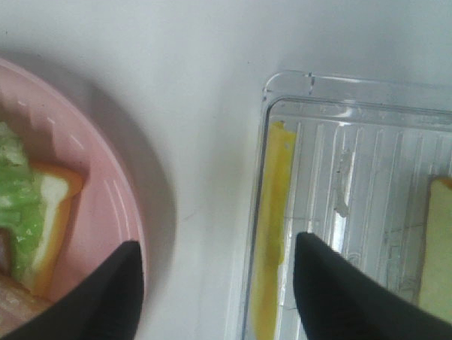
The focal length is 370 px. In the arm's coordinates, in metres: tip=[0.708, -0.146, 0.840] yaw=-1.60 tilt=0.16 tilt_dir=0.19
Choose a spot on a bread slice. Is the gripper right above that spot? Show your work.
Bread slice: pixel (62, 183)
Going straight down, the gripper lands at: (213, 185)
Gap right in the image ≈ -0.076 m
Gap up in the image ≈ 0.006 m
Image right, in the arm's axes = (cos(yaw), sin(yaw)) = (cos(-1.60), sin(-1.60)) = (-0.029, -1.000)
Image up, in the arm's axes = (-sin(yaw), cos(yaw)) = (1.000, -0.029)
Move = gap right * image right + gap up * image up = -0.076 * (-0.029, -1.000) + 0.006 * (1.000, -0.029) = (0.008, 0.076) m
Target = tip + move = (0.708, -0.146) + (0.008, 0.076) = (0.716, -0.070) m
Length of the move = sqrt(0.008^2 + 0.076^2) = 0.076 m
Lined up (within 0.02 m)? 0.076 >= 0.02, so no
